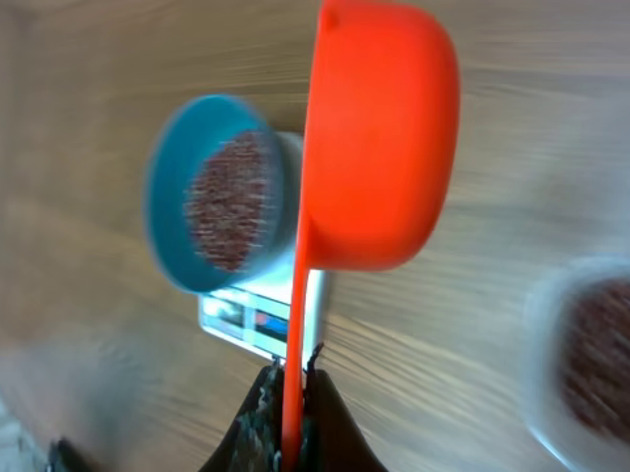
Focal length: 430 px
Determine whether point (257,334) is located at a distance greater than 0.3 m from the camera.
Yes.
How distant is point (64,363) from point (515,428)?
0.695 m.
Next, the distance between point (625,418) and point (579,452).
0.057 m.
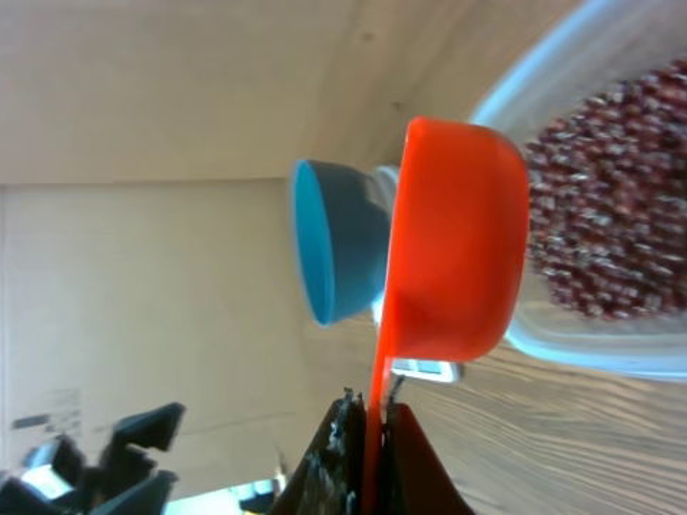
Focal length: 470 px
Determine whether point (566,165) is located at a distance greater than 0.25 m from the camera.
No.
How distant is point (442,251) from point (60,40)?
0.639 m.
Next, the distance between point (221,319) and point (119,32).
0.744 m.
